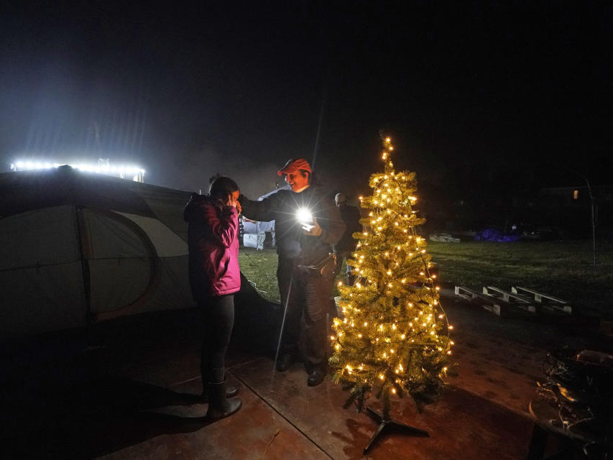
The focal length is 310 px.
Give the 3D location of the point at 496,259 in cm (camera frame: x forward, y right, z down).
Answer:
(1315, 818, 125)

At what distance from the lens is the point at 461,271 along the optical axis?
10603 millimetres

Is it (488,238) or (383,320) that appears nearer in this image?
(383,320)

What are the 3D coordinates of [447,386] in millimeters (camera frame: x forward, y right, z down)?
(2831, 1297, 1437)

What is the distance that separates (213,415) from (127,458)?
2.21ft

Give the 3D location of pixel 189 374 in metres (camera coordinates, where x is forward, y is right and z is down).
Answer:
(3.79, -1.39, 1.72)

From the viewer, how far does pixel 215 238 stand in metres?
2.71

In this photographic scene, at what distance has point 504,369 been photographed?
3.69 metres

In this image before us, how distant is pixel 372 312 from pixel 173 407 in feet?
7.09

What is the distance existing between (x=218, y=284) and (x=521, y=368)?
3724 millimetres

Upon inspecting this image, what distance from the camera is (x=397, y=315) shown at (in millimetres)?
2761

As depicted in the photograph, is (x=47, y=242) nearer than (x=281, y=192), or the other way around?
(x=281, y=192)

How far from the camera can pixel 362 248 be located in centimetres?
295

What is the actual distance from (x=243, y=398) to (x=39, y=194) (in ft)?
11.8

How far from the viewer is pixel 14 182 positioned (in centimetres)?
394

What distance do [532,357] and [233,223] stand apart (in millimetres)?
4171

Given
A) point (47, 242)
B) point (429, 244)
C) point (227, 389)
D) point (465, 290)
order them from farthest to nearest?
1. point (429, 244)
2. point (465, 290)
3. point (47, 242)
4. point (227, 389)

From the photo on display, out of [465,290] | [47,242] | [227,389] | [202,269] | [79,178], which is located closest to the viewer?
[202,269]

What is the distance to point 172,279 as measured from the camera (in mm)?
5779

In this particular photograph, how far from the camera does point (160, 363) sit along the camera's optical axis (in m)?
4.07

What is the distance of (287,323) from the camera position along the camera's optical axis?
3760 millimetres

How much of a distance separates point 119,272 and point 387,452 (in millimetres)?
5007

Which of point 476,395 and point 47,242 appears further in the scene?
point 47,242
